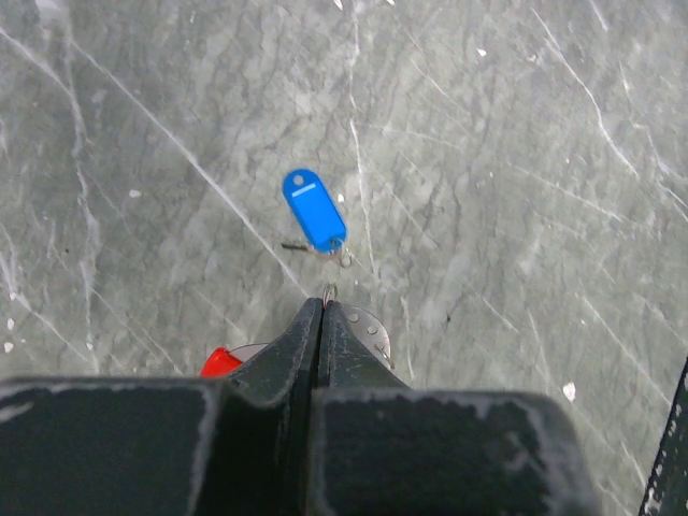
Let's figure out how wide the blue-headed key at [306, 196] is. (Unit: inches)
0.8 in.
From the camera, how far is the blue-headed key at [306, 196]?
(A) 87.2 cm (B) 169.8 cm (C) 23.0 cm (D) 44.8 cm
(C) 23.0 cm
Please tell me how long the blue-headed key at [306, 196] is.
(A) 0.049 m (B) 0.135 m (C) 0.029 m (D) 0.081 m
(A) 0.049 m
